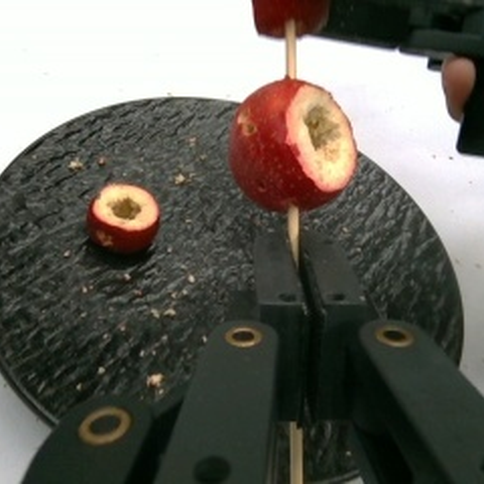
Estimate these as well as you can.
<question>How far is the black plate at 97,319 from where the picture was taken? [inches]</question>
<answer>6.3 inches.</answer>
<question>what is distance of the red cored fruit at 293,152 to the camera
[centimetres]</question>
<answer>Roughly 7.9 centimetres.</answer>
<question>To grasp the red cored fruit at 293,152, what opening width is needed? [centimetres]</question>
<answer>2.4 centimetres or so.</answer>
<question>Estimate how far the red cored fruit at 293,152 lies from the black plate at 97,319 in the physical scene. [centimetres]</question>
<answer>The distance is about 11.3 centimetres.</answer>
